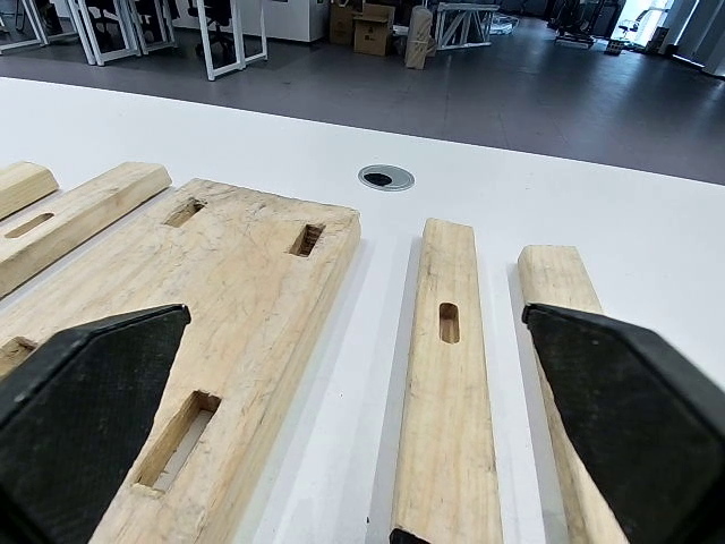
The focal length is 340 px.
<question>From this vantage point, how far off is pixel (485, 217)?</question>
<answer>31.1 centimetres</answer>
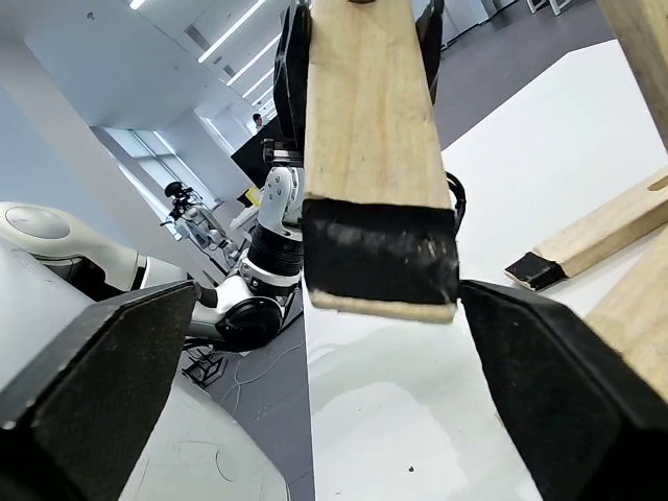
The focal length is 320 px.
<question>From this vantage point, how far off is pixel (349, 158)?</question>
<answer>10.2 centimetres</answer>
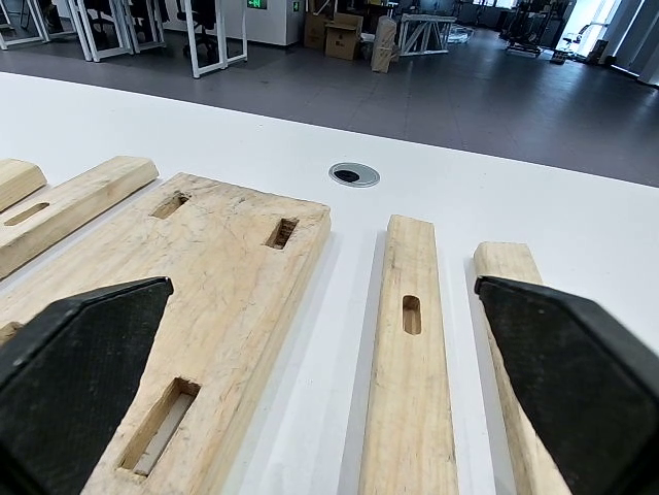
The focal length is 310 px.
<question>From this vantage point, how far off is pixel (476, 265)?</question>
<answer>24.3 centimetres</answer>
